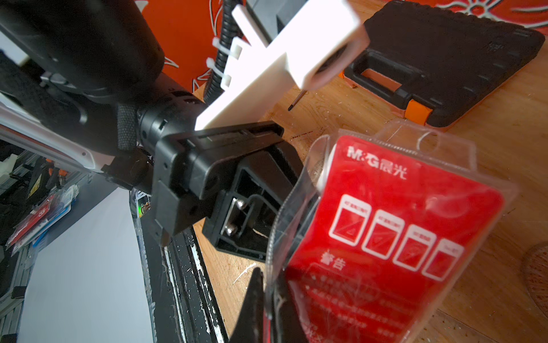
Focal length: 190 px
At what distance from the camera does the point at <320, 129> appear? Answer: 41.0 centimetres
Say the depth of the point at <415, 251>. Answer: 7.4 centimetres
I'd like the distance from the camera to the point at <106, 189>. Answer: 59.5 centimetres
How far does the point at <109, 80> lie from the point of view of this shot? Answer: 12.5 centimetres
